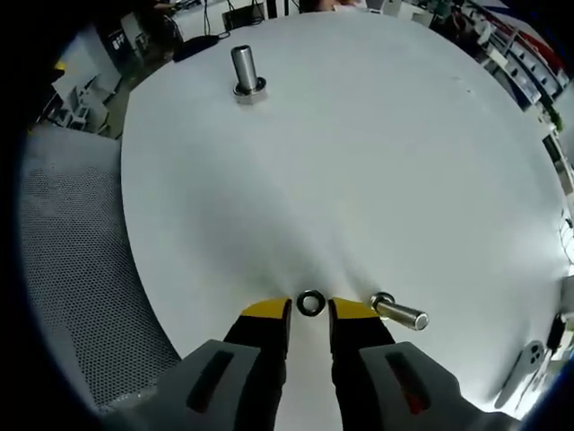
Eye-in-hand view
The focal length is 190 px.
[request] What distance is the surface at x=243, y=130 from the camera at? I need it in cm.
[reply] 16.7 centimeters
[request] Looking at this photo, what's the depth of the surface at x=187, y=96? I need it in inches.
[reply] 7.6 inches
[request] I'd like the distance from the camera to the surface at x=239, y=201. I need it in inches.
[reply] 5.8 inches
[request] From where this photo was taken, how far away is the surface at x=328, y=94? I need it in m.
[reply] 0.180 meters
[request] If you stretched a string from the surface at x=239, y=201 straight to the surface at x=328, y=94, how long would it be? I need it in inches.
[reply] 6.0 inches
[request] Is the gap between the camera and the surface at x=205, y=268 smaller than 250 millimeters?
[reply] Yes
